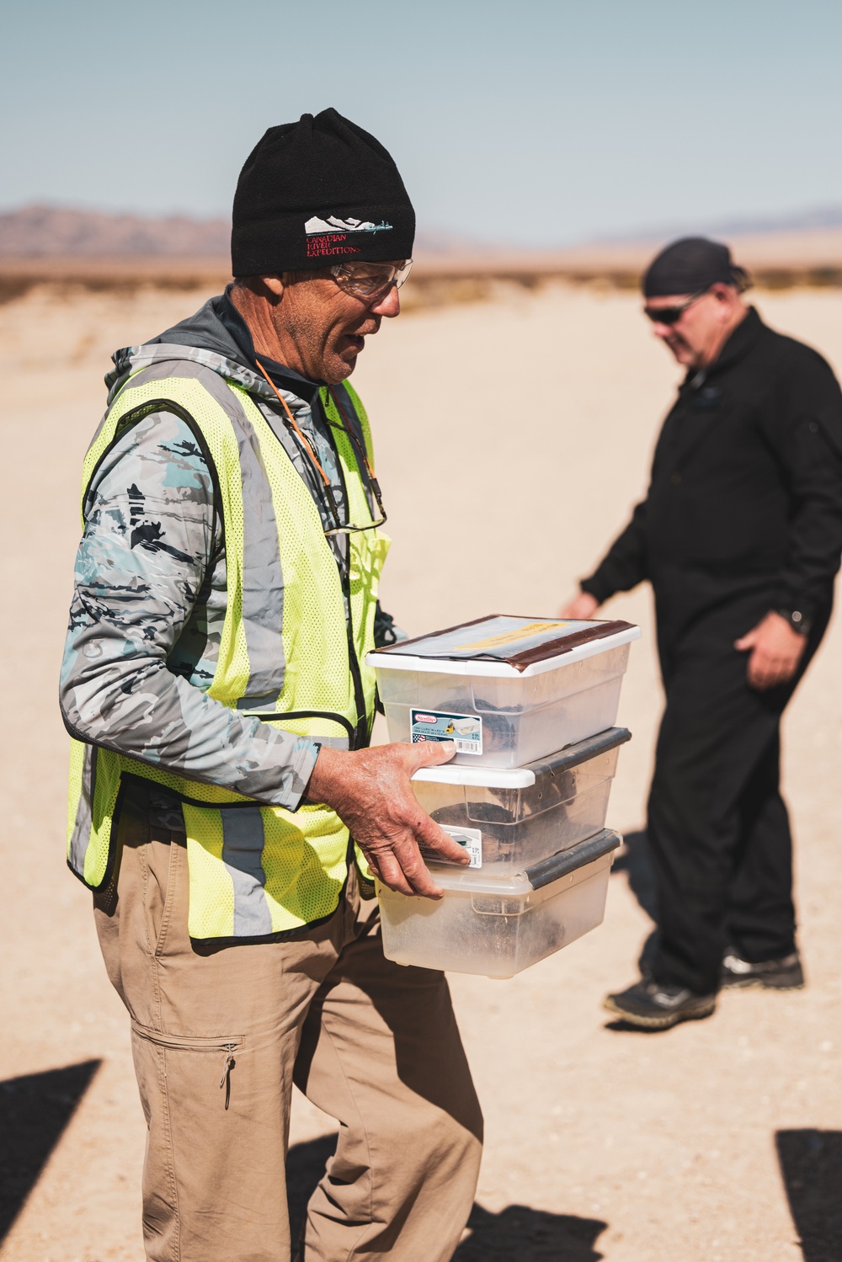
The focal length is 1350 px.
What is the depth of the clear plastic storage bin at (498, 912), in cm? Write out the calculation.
Edges: (383, 942), (605, 892)
Actual span ≈ 35.8 cm
Span in pixels = √((605 - 383)² + (942 - 892)²) = 228 px
Depth = focal length · actual span / span in pixels = 1350 · 35.8 / 228 = 212.0 cm
